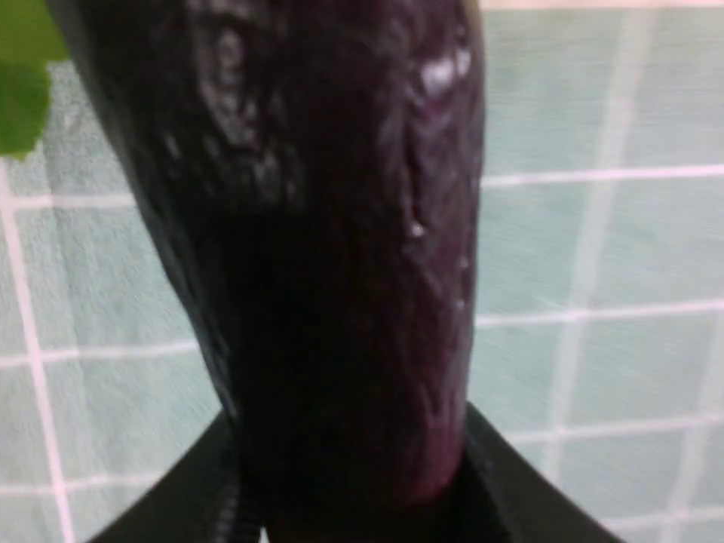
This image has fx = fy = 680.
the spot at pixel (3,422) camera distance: 18 centimeters
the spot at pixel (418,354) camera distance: 7 centimeters
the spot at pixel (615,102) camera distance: 18 centimeters
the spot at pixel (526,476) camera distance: 9 centimeters
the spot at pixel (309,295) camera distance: 7 centimeters
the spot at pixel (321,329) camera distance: 7 centimeters
